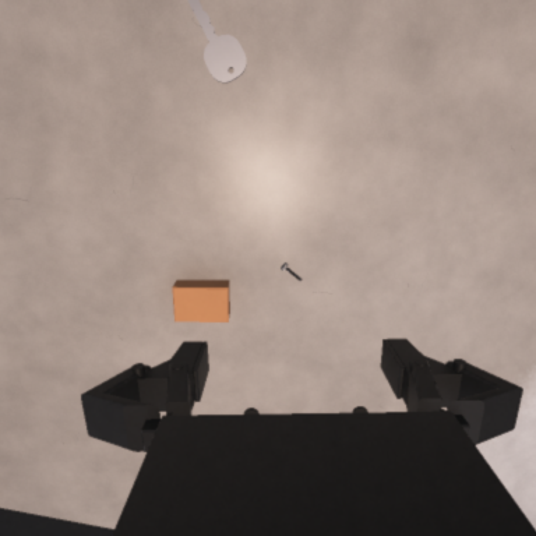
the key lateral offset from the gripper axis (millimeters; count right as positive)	-45
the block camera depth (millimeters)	284
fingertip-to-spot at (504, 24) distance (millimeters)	268
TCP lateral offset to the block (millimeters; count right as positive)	-65
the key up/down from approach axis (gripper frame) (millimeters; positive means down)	-155
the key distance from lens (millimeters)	243
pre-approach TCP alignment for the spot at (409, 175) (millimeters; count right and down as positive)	[+96, -73]
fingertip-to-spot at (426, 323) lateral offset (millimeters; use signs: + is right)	+126
